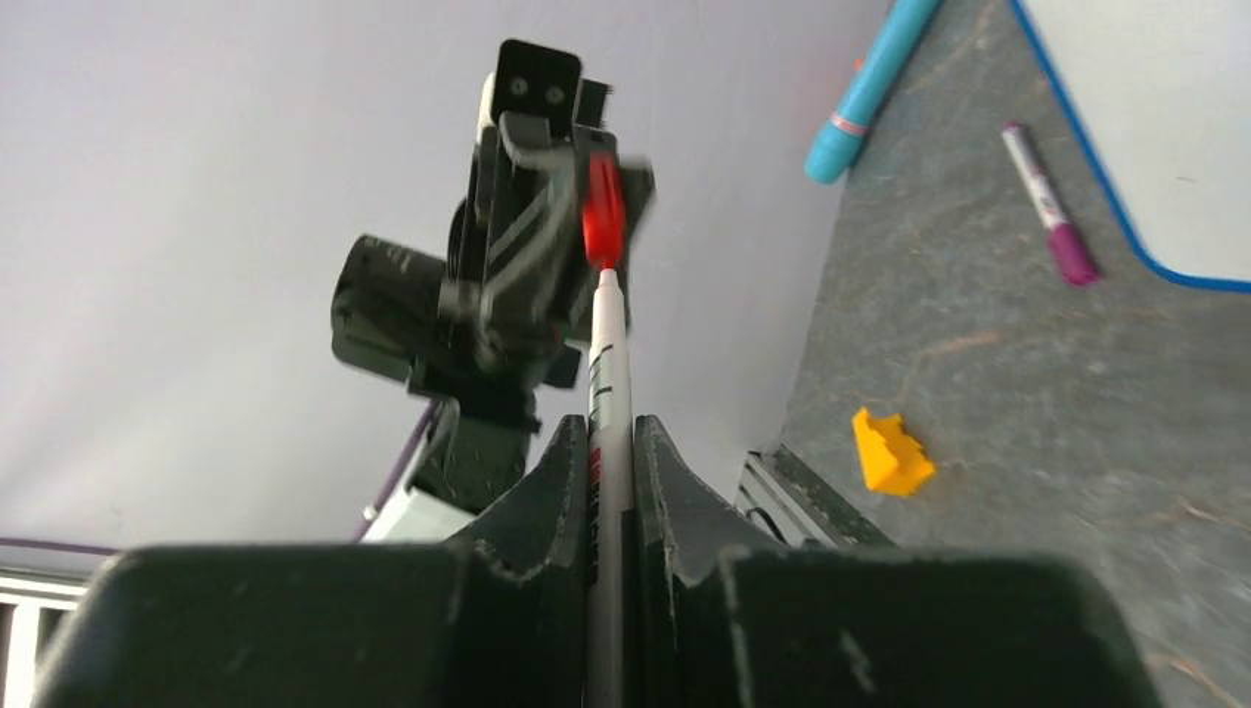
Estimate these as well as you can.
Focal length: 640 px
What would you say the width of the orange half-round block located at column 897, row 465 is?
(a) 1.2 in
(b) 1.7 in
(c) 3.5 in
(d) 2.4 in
(b)
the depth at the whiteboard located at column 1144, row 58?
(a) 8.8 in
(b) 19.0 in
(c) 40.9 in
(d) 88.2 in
(a)
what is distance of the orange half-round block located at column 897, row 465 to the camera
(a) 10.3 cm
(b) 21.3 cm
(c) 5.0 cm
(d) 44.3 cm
(d)
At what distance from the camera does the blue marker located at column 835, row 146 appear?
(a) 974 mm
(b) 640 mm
(b)
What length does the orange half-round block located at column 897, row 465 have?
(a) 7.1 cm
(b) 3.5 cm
(a)
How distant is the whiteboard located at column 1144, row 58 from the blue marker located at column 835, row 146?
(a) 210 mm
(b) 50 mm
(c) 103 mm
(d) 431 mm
(d)
